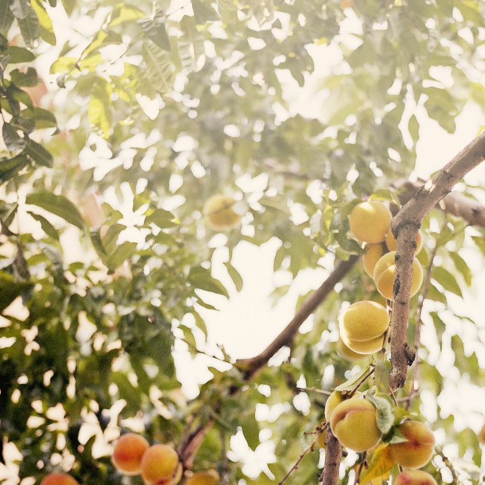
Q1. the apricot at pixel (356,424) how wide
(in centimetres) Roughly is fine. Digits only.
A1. 6

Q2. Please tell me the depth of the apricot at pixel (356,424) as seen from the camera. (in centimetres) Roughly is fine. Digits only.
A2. 97

